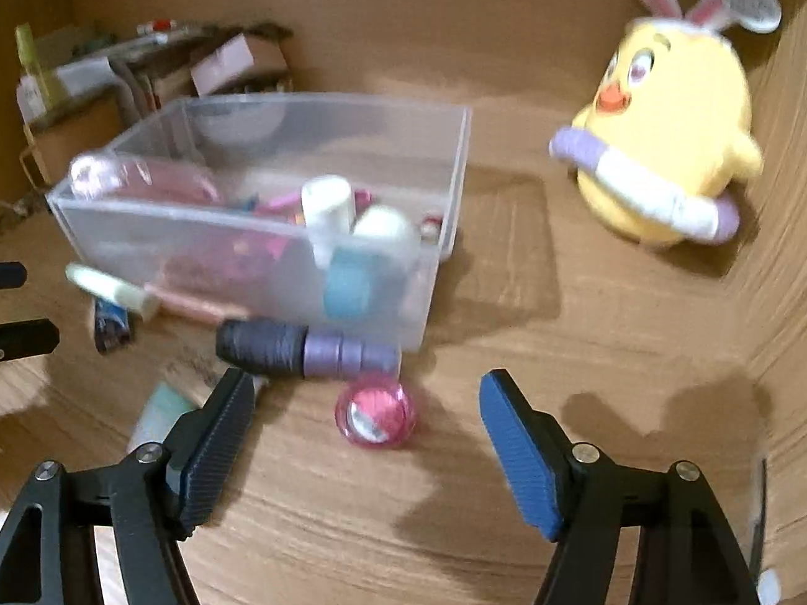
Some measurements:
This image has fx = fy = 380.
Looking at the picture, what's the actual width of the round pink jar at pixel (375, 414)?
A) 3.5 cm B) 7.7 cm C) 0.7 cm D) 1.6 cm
A)
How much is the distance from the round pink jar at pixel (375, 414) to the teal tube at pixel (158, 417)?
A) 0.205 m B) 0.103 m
B)
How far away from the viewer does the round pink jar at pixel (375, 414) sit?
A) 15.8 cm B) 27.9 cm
A)
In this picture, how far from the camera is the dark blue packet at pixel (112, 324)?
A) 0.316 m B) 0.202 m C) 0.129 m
B)
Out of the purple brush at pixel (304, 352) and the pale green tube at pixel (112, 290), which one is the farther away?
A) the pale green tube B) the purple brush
A)
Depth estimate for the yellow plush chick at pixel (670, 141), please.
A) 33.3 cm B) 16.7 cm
B)
